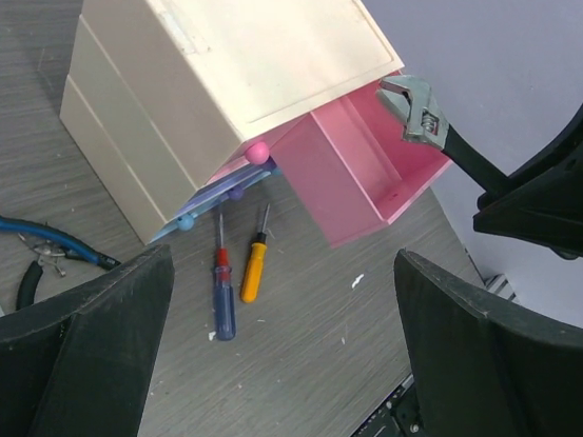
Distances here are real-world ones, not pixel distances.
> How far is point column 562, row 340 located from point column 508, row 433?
Around 0.021m.
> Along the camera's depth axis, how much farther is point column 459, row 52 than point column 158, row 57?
Estimated 0.449m.
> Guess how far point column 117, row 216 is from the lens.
I'd estimate 0.443m.
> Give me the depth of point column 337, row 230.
Its depth is about 0.366m.
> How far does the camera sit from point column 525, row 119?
About 0.692m from the camera.
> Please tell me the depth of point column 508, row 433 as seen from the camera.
It's roughly 0.076m from the lens.
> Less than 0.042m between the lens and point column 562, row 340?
no
